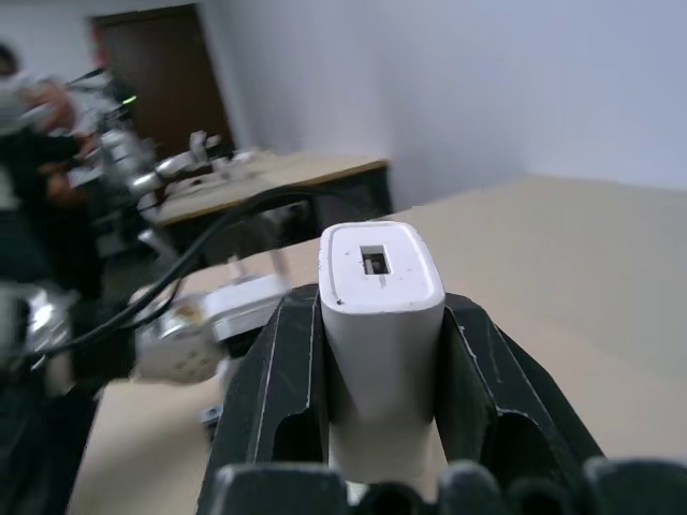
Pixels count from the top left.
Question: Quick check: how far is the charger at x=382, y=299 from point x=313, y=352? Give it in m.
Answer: 0.014m.

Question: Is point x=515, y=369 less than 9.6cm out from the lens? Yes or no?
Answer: Yes.

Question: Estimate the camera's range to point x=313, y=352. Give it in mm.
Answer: 67mm.

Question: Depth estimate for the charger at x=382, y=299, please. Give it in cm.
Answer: 7.1cm.

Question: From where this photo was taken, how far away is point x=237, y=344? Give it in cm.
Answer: 24.5cm.

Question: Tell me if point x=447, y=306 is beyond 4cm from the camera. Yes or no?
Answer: Yes.

